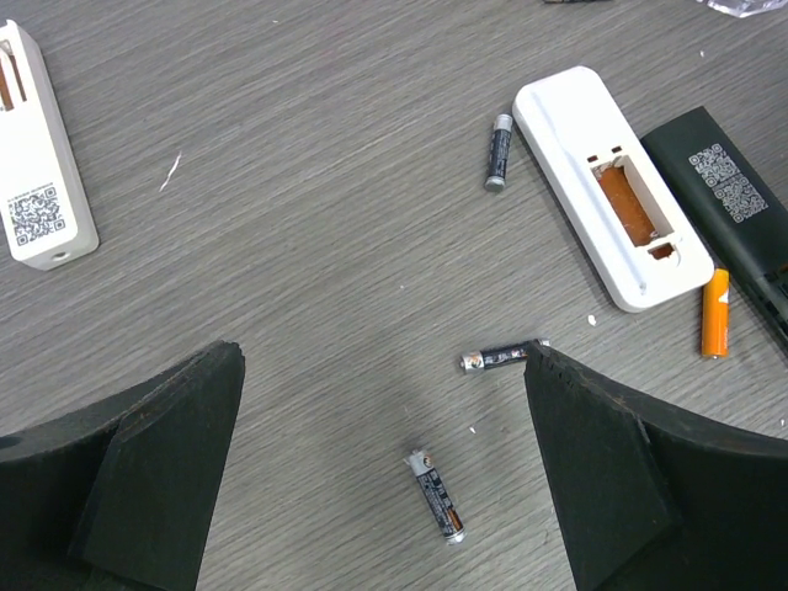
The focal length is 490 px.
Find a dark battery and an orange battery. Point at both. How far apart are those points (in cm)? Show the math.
Dark battery: at (420, 461), depth ≈ 21.7 cm
Orange battery: at (715, 292), depth ≈ 22.9 cm
Difference in the image plane ≈ 16.1 cm
Depth difference = 22.9 - 21.7 = 1.2 cm
Straight-line distance = √(difference in the image plane² + depth difference²) = √(16.1² + 1.2²) = 16.1 cm
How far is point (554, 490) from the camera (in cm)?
12.5
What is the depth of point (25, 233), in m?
0.240
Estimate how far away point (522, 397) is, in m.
0.230
